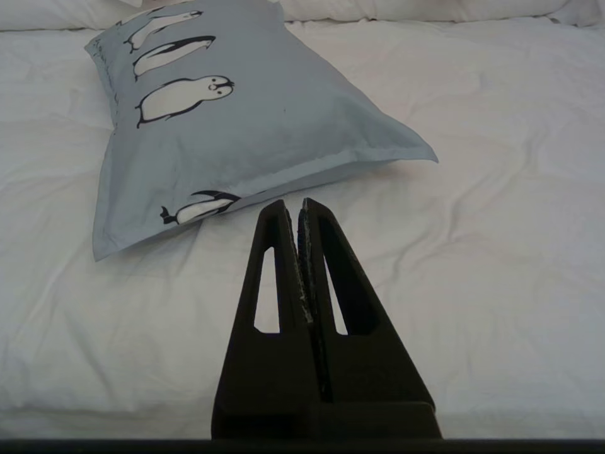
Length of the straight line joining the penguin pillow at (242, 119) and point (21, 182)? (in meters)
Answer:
0.332
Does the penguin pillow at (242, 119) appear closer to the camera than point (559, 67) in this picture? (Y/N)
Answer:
Y
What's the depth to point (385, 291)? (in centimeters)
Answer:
41.9
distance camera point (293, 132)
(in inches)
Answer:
17.1
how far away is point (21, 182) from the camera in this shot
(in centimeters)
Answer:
51.6
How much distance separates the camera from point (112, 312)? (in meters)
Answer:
0.379
